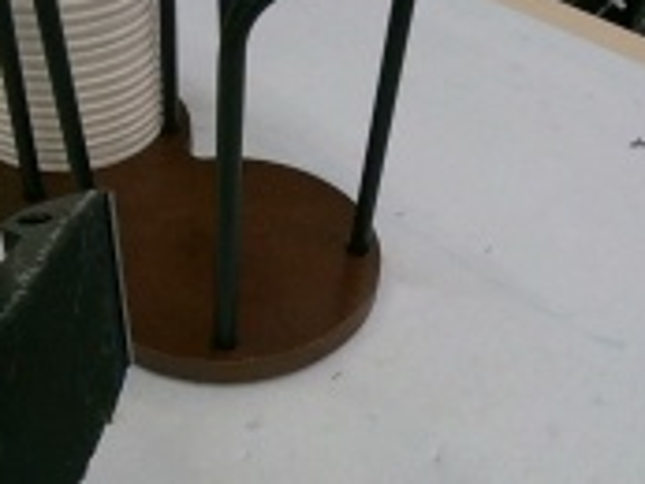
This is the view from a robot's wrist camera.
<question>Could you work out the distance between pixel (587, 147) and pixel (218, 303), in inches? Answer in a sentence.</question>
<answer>The segment joining pixel (587, 147) and pixel (218, 303) has a length of 8.3 in.</answer>
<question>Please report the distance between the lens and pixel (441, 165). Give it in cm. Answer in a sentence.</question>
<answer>The z-distance from the camera to pixel (441, 165) is 35.1 cm.</answer>
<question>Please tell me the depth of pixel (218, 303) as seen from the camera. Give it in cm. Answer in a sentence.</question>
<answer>From where the picture was taken, pixel (218, 303) is about 23.8 cm away.</answer>
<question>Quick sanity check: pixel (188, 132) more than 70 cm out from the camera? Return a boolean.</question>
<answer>False</answer>
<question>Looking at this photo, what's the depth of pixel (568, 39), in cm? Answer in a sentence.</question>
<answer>Pixel (568, 39) appears at a camera distance of 45.1 cm.</answer>
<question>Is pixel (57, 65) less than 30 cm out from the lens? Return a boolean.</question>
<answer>True</answer>
